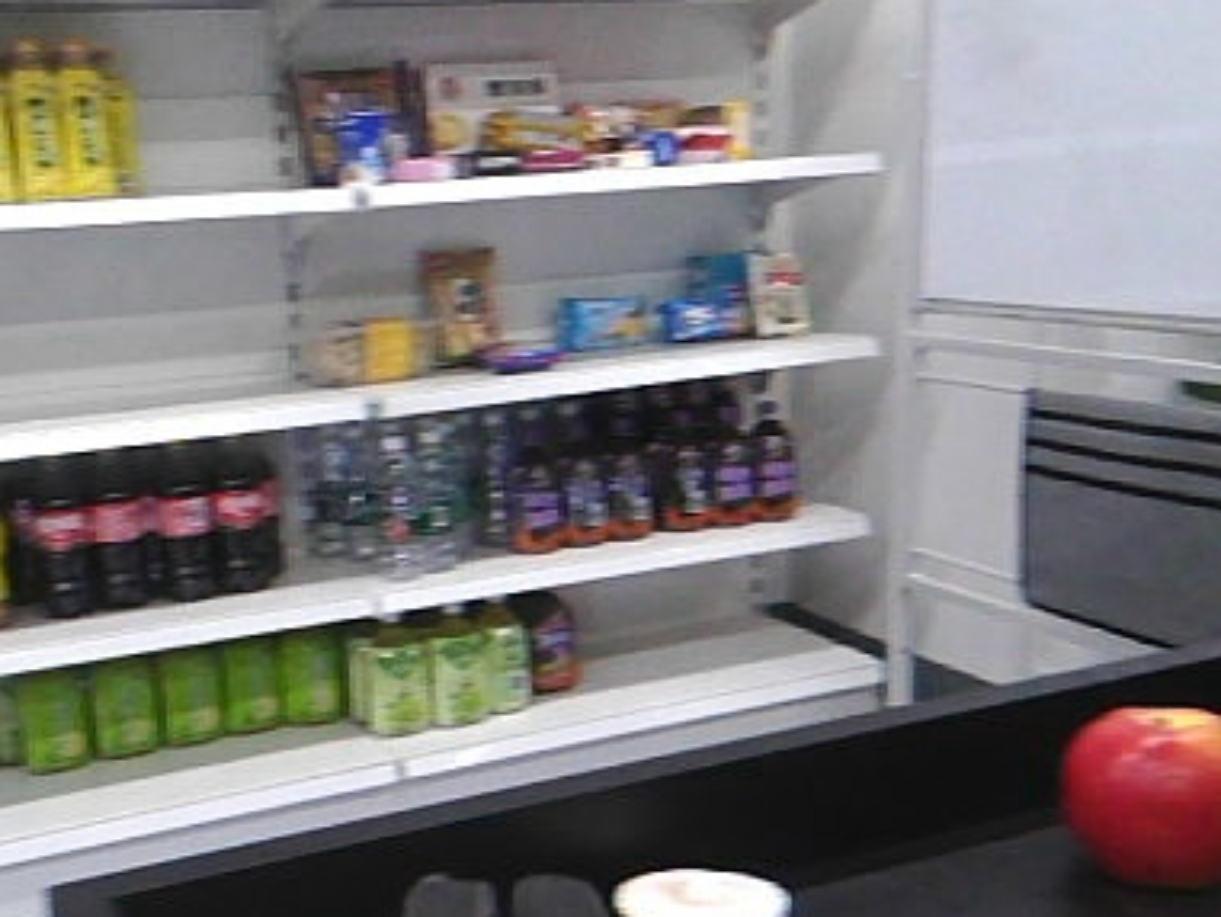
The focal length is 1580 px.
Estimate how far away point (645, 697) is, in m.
2.682
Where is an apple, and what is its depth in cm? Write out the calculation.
Position in the image: (1164, 787)
Edges: (1166, 710), (1166, 886)
Size in pixels = 886 − 710 = 176 px
True size ≈ 8.6 cm
Distance = focal length × true size / size in pixels = 1580 × 8.6 / 176 = 77.2 cm
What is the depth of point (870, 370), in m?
2.779
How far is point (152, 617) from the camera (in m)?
2.398
